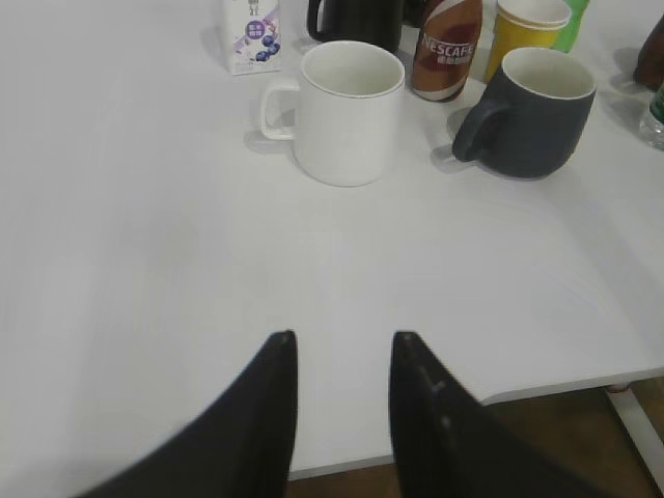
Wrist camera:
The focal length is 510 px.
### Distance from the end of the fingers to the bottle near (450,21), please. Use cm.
41.8cm

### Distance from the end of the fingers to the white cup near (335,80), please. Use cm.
34.2cm

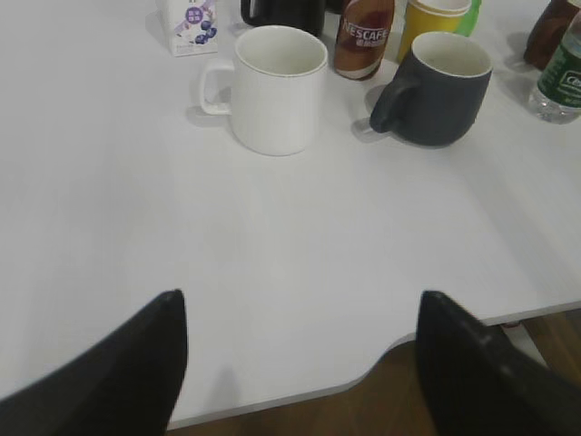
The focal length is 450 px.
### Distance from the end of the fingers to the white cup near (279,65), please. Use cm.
34.5cm

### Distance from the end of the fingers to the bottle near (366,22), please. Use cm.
41.6cm

